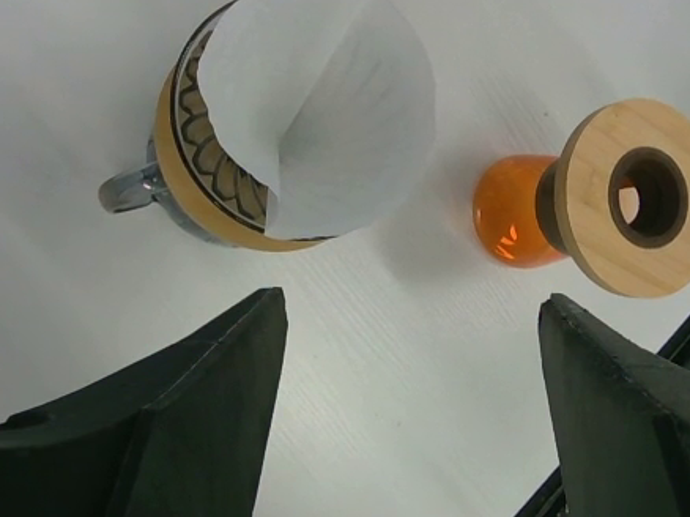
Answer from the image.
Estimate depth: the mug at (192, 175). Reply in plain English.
Approximately 0.256m.
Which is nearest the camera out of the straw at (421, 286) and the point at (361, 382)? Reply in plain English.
I don't see any straw in this image.
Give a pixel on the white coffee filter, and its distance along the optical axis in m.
(319, 104), 0.309m
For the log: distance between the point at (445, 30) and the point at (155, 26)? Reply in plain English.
Roughly 0.209m in a straight line.
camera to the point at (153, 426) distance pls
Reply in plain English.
About 0.080m.
